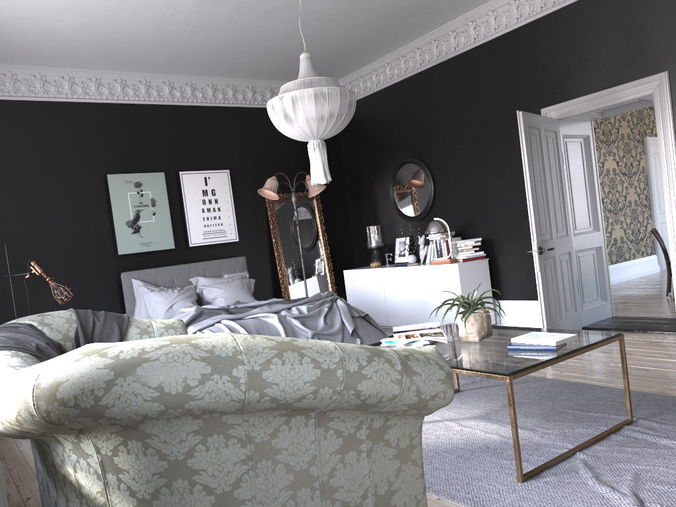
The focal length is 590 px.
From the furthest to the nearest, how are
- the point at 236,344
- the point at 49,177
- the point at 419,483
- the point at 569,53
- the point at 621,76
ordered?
1. the point at 49,177
2. the point at 569,53
3. the point at 621,76
4. the point at 419,483
5. the point at 236,344

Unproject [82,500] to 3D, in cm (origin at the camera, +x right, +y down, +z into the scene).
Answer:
(-82, 76, 189)

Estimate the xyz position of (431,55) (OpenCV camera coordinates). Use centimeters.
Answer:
(125, -281, 786)

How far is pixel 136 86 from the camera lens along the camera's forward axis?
784cm

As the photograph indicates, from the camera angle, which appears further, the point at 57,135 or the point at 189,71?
the point at 189,71

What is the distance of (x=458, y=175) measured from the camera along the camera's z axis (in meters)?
7.79

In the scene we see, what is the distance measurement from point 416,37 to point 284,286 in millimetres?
3982

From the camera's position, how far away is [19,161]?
704cm

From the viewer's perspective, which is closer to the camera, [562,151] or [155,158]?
[562,151]

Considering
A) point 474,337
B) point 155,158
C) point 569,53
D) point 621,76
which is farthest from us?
point 155,158

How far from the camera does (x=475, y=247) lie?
7351 mm

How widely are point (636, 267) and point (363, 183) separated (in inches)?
208

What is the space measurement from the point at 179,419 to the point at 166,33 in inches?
237

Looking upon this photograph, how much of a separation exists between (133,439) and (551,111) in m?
6.11

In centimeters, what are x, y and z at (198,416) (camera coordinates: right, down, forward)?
(-39, 42, 165)

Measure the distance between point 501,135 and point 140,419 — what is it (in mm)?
6457

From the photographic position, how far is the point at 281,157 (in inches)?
360

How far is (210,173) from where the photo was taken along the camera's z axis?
8.40m

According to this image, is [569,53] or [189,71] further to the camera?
[189,71]

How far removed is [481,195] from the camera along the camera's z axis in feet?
24.7

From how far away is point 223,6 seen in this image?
20.0ft

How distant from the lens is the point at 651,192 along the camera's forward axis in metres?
10.9

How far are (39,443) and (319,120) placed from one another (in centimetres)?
331
